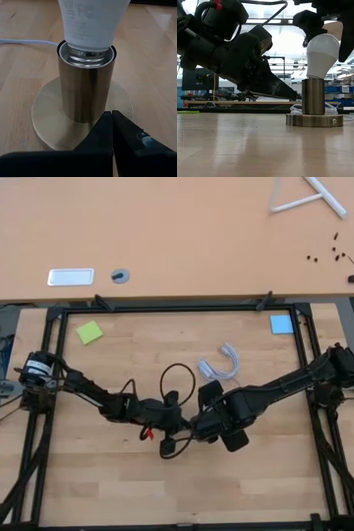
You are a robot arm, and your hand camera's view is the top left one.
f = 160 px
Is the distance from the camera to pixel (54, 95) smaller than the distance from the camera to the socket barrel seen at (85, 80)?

No.

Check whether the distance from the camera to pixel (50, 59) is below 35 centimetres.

Yes.

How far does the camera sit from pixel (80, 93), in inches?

Estimated at 4.8 inches.

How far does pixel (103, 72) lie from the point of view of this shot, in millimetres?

I'd estimate 109 millimetres.

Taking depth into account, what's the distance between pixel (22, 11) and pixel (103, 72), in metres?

The distance is about 0.312 metres.

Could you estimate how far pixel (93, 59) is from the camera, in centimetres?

I'd estimate 10.5 centimetres.

